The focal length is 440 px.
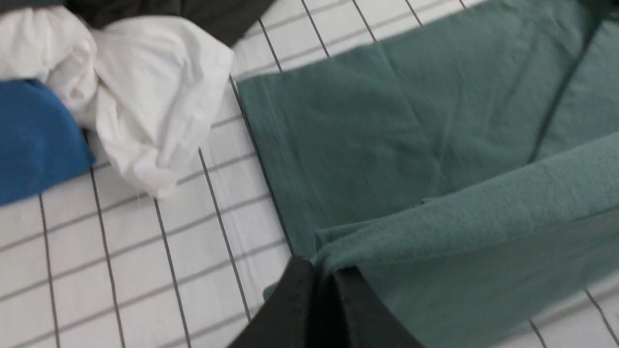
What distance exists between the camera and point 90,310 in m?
0.335

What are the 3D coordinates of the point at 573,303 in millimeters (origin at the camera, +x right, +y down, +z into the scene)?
(186, 88, 312)

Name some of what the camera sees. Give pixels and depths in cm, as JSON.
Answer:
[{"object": "blue cloth", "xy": [33, 140], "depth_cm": 36.2}, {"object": "crumpled white cloth", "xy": [150, 106], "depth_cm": 37.2}]

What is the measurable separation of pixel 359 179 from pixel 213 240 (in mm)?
128

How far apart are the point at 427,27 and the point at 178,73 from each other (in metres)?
0.234

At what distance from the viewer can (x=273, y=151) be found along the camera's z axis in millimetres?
376

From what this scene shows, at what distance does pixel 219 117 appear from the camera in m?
0.395

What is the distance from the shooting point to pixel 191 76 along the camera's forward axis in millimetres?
383

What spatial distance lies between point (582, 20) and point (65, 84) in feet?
1.511

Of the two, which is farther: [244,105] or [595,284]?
[244,105]

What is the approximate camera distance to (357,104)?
38.7 centimetres

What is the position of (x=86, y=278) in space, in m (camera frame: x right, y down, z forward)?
(-0.177, 0.078, 0.346)

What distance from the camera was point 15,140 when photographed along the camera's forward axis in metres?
0.366

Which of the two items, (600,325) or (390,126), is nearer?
(600,325)

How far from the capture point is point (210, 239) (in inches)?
13.82

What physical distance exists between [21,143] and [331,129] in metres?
0.260

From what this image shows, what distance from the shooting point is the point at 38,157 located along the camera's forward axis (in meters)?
0.369
